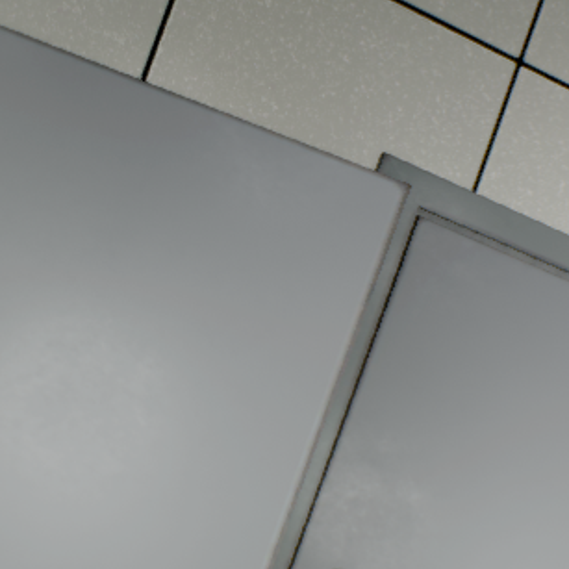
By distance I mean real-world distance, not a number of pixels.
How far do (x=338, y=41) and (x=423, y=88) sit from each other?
28cm

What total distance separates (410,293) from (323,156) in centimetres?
60

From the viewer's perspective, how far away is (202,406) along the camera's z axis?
4.25 feet

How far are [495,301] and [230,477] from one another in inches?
38.1

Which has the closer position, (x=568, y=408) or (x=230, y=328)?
(x=230, y=328)

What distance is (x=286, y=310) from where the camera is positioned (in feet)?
4.33

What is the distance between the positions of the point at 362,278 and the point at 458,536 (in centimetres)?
96

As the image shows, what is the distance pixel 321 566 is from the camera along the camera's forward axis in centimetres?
177

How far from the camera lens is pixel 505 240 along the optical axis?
1850 millimetres

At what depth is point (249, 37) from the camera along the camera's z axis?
1515mm

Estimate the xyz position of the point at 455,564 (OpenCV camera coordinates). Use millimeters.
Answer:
(451, 772, 1925)

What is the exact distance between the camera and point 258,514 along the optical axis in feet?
4.39

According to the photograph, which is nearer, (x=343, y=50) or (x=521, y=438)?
(x=343, y=50)

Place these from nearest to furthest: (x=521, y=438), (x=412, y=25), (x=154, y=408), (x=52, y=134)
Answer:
(x=52, y=134)
(x=154, y=408)
(x=412, y=25)
(x=521, y=438)

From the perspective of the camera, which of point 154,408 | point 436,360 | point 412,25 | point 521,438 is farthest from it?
point 521,438

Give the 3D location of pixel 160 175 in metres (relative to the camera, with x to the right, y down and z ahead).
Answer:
(-0.27, -0.24, 1.24)

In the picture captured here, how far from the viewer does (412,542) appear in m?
1.86

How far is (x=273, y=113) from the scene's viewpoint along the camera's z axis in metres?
1.57

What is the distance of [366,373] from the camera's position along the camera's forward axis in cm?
174

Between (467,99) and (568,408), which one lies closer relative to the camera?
(467,99)

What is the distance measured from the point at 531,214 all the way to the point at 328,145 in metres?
0.66

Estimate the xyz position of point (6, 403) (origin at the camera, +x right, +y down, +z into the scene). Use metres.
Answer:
(-0.59, 0.25, 1.20)

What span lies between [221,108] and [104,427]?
32.9 inches
